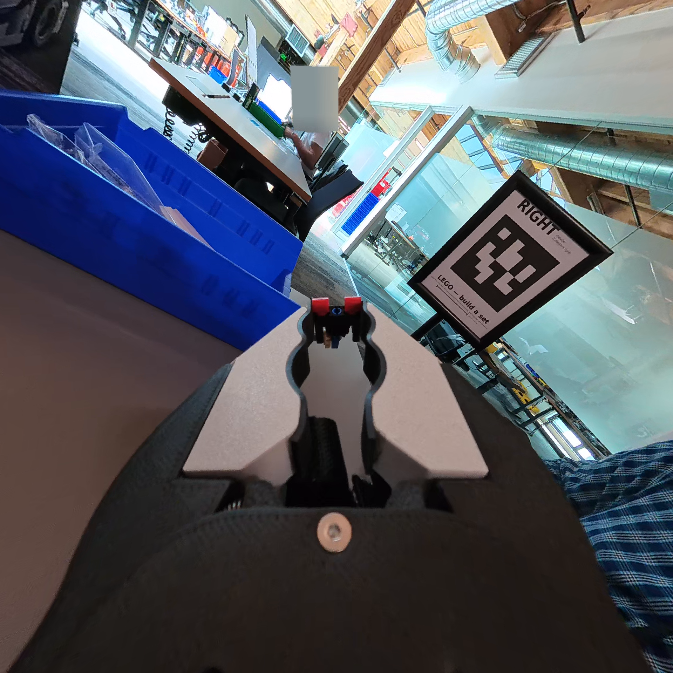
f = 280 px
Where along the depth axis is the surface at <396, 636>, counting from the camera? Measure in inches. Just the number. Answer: 1.5
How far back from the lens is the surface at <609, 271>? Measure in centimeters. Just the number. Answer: 173.2
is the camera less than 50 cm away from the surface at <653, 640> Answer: yes
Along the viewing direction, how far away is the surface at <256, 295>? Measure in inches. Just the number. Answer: 11.6
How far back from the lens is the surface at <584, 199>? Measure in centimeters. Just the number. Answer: 368.8
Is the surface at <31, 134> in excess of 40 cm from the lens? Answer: no
